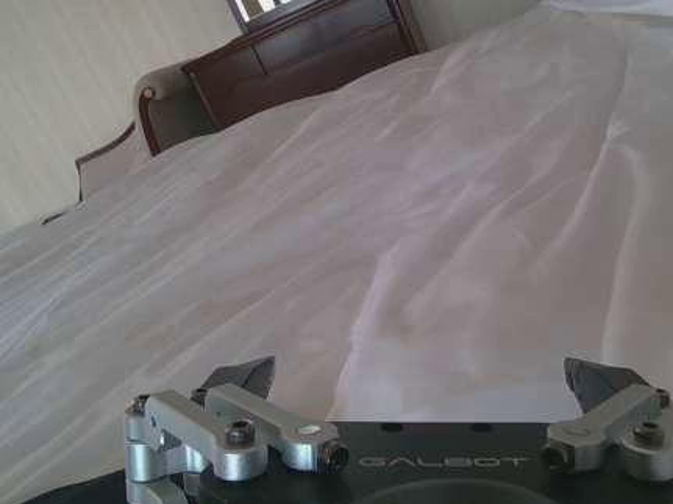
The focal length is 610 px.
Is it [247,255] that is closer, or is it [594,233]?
[594,233]

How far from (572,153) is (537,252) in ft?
0.464

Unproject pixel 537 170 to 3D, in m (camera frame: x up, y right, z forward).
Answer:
(0.058, 0.143, 0.423)

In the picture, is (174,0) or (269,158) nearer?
(269,158)

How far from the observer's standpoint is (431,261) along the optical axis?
37.4 cm

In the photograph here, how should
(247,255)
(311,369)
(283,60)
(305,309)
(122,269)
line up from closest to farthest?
(311,369), (305,309), (247,255), (122,269), (283,60)

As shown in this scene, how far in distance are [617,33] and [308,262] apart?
0.553 metres

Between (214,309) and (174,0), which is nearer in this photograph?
(214,309)

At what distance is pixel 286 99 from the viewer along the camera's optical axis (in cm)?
309.7

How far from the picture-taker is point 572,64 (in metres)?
0.675

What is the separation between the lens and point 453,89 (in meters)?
0.776

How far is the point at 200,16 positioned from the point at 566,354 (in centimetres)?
361.1

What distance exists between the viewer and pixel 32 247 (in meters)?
1.103

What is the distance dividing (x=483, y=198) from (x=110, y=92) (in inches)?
148.51

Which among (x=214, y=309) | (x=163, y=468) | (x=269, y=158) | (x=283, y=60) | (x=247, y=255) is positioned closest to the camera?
(x=163, y=468)

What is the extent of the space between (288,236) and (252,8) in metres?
3.131

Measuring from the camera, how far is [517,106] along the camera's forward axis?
60.4cm

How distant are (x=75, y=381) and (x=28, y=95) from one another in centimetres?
396.1

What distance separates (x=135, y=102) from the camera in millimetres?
2998

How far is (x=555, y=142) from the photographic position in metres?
0.462

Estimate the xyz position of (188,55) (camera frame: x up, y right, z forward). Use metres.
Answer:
(1.140, -0.853, 3.582)

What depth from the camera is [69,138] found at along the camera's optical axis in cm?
395.8

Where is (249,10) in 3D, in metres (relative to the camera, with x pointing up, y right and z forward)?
(1.332, -0.478, 3.365)
